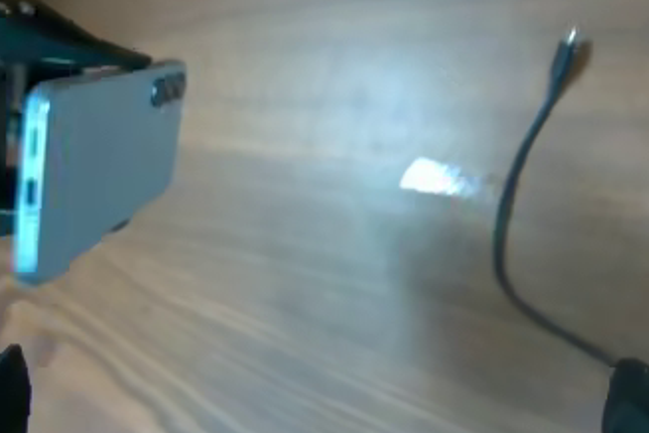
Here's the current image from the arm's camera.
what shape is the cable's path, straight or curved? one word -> Curved
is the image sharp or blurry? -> Blurry, low detail
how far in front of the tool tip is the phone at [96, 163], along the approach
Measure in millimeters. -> 138 mm
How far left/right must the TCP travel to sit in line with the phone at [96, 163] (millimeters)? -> left 81 mm
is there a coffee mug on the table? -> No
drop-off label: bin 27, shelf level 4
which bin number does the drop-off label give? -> The drop-off label says bin 27.
